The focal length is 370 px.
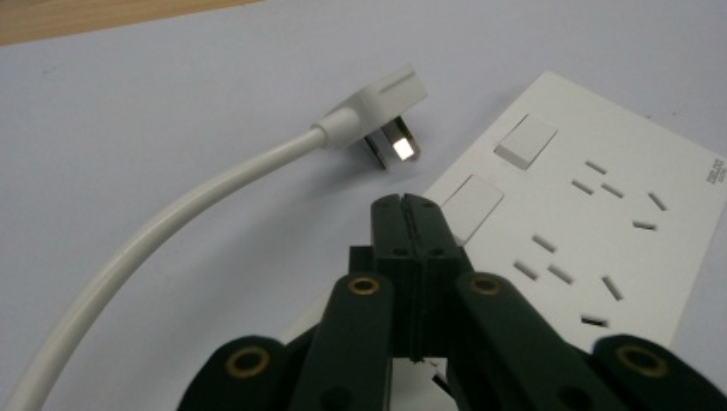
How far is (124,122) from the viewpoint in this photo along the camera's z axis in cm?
17.8

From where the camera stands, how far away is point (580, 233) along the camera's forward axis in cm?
12.5

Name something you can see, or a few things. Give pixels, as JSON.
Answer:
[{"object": "thick white cable", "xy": [174, 225]}]

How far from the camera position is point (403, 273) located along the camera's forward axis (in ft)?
0.256

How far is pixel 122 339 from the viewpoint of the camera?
12.5 cm

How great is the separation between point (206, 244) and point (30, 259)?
6.5 centimetres

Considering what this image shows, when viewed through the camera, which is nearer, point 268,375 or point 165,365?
point 268,375

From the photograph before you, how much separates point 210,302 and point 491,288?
102 millimetres

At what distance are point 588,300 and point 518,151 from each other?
5.8cm

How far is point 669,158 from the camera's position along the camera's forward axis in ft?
0.476

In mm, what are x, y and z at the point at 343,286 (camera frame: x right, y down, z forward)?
(-4, 15, 71)

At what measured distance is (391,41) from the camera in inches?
8.66

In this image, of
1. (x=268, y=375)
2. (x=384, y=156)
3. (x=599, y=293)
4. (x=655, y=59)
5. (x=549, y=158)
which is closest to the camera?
(x=268, y=375)

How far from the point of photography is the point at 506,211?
12.8 centimetres

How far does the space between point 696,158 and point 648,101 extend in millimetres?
69

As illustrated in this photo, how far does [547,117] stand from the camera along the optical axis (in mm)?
155

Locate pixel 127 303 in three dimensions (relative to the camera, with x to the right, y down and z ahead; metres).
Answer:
(-0.084, 0.035, 0.131)

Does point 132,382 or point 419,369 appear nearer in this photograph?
point 419,369
